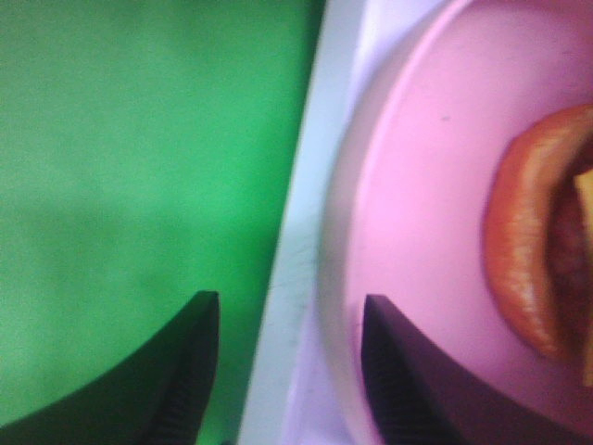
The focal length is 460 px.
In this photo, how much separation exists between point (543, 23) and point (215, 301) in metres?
0.161

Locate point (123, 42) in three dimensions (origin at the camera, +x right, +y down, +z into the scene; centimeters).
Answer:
(-6.1, -5.7, 16.4)

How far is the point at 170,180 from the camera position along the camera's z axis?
0.587ft

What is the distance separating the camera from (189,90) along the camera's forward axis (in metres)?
0.179

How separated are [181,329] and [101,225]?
0.090m

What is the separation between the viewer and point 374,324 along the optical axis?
10.7 cm

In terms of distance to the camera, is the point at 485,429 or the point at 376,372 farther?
the point at 376,372

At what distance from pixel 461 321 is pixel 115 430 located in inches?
6.22

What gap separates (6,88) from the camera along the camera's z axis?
148mm

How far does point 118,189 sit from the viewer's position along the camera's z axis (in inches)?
6.67

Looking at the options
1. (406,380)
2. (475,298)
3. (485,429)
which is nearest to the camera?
(485,429)

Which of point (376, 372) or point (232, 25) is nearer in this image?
point (376, 372)

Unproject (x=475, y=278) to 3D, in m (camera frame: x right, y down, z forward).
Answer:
(0.074, 0.031, 0.193)

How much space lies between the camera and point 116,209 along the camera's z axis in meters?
0.170

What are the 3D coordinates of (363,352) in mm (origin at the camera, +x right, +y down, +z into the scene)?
(17, 37, 117)

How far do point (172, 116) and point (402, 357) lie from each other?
127mm

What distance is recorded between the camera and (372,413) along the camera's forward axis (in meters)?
0.109

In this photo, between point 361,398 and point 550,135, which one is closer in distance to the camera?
point 361,398

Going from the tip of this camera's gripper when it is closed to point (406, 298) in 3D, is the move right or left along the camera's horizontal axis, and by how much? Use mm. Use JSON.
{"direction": "right", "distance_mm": 41}

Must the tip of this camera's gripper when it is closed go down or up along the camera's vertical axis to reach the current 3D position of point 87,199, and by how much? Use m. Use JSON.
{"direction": "up", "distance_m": 0.033}

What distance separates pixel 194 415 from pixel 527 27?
0.176 meters

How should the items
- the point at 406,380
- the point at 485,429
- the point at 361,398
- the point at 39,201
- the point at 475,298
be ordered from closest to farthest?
the point at 485,429 → the point at 406,380 → the point at 361,398 → the point at 39,201 → the point at 475,298

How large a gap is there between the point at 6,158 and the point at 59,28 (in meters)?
0.046

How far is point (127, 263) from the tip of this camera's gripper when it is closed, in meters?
0.084

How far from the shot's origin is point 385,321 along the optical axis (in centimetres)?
10.2

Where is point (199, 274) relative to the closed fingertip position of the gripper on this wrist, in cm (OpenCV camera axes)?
(-4.0, -0.3, 6.9)

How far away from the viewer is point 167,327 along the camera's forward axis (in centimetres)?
9.3
